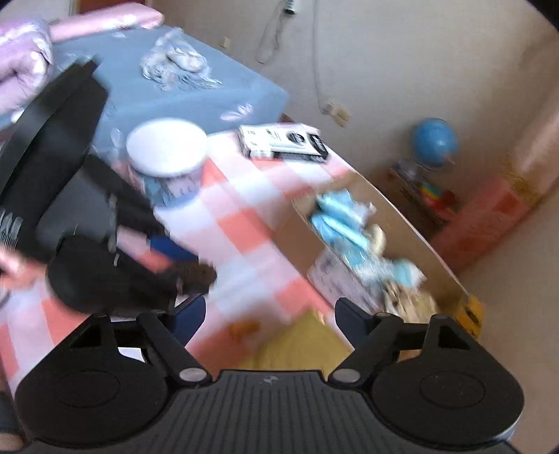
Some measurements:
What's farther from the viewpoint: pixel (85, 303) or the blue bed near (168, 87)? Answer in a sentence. The more distant is the blue bed near (168, 87).
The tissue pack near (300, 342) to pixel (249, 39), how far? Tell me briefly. Estimated: 1.850m.
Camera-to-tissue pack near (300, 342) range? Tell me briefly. Roughly 0.187m from the viewpoint.
